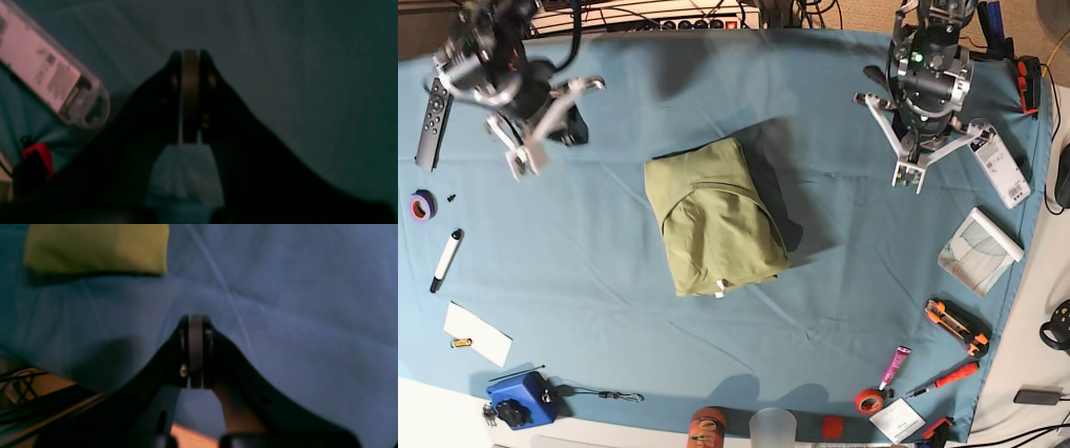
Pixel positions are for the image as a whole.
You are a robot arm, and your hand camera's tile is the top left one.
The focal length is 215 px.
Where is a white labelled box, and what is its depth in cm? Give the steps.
Position in the image: (40, 64)
Edge pixels: (26, 85), (61, 45)
Span in pixels = sqrt((61 - 26)^2 + (85 - 45)^2) = 53 px
True span: about 4.8 cm
Distance = focal length * true span / span in pixels = 215 * 4.8 / 53 = 19.5 cm
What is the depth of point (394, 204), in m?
0.129
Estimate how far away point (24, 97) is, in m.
0.218
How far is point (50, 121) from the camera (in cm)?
21.4
